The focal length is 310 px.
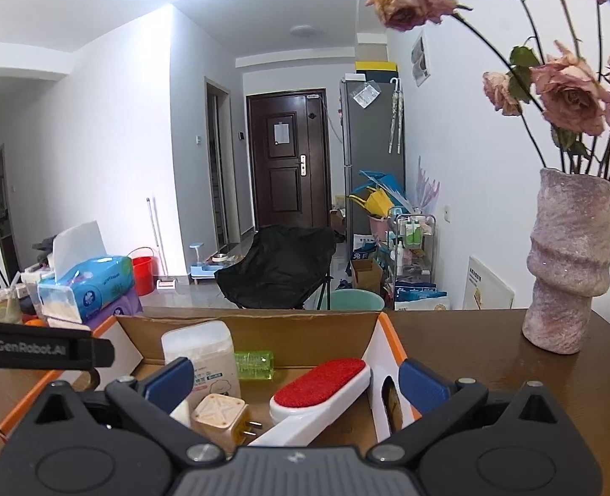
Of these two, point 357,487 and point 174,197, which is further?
point 174,197

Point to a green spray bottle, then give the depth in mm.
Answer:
(254,365), 318 mm

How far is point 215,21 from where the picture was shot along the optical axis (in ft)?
8.754

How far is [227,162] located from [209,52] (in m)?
1.483

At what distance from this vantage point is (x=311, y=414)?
0.200 m

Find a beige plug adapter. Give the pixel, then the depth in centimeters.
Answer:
(217, 414), 23.0 centimeters

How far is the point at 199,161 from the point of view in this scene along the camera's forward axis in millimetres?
3066

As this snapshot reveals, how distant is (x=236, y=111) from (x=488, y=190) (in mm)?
3806

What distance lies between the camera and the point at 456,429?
0.203ft

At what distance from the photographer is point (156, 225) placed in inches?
103.30

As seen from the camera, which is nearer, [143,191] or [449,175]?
[449,175]

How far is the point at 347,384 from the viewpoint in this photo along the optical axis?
254mm

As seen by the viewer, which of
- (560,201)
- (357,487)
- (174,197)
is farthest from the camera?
(174,197)

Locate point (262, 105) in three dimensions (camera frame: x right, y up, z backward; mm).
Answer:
(-616, 2167, -4383)

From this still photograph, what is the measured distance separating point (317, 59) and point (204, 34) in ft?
5.647

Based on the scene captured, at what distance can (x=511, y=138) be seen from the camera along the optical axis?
0.880m

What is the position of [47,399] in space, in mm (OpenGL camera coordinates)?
(-71, -39, -57)

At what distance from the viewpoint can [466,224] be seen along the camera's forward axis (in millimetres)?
1366

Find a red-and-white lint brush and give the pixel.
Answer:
(322, 389)

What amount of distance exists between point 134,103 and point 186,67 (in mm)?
637
